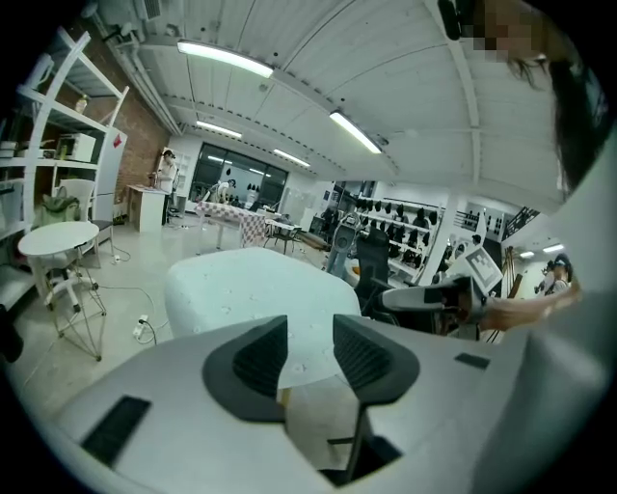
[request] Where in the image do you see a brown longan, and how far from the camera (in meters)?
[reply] not in the image
